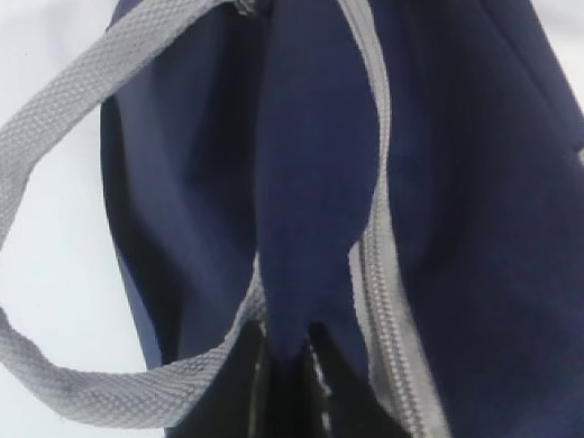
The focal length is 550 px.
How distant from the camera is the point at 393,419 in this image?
8.1 centimetres

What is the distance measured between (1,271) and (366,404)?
1.054 ft

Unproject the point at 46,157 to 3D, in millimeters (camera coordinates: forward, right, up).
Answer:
(359, -161, 40)

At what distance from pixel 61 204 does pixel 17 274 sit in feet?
0.166

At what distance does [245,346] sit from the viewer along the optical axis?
103mm

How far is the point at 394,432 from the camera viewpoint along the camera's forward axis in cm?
7.7

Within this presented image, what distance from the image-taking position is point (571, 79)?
376 millimetres

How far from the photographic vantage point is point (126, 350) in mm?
334

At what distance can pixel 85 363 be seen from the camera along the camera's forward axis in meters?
0.331

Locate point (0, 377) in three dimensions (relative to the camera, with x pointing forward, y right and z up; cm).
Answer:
(32.7, -17.4, -9.5)

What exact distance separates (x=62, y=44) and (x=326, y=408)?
14.20 inches

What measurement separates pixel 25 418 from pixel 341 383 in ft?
0.980

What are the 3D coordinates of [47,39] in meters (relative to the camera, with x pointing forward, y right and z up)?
(0.373, -0.166, 0.122)

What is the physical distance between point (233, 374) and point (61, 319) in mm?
279

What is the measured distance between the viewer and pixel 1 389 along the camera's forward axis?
0.326 meters

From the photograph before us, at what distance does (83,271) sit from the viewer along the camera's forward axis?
1.128 feet

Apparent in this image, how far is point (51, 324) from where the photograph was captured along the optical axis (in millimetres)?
335
